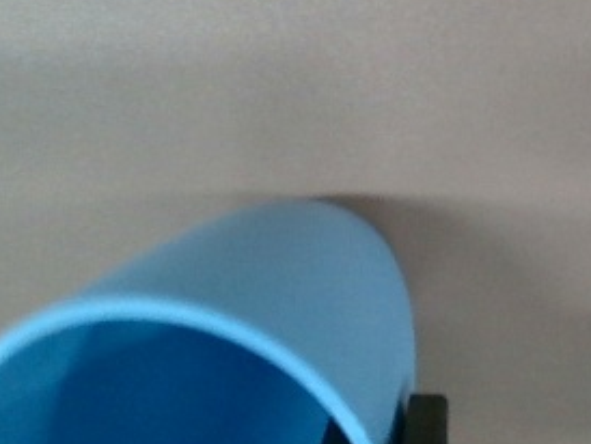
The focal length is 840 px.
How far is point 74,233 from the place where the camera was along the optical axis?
258 millimetres

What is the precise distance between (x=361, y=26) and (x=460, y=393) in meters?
0.10

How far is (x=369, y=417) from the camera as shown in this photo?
0.441ft

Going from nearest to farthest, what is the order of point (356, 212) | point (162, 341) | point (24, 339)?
point (24, 339) → point (162, 341) → point (356, 212)

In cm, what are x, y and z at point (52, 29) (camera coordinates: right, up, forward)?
(-6.7, 5.5, 24.5)

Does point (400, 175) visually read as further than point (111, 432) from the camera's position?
Yes

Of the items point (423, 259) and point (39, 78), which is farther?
point (39, 78)

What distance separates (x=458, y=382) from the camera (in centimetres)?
23.4

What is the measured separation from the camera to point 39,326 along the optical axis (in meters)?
0.14

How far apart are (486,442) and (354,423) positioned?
122 millimetres

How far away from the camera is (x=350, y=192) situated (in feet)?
0.75

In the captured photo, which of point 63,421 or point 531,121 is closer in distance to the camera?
point 63,421

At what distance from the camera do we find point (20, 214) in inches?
10.32

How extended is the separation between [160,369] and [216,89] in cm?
7.6

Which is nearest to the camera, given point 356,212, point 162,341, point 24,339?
point 24,339

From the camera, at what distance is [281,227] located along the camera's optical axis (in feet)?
0.64

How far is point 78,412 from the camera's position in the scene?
0.18m

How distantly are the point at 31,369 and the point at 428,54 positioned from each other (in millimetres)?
118

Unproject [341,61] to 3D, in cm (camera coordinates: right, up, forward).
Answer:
(1.2, 4.3, 22.2)

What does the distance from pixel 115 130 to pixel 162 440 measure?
0.09 metres

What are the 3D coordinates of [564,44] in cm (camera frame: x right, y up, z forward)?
(6.8, 4.5, 20.3)

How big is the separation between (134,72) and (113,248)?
0.171ft

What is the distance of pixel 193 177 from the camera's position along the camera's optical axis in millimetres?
243
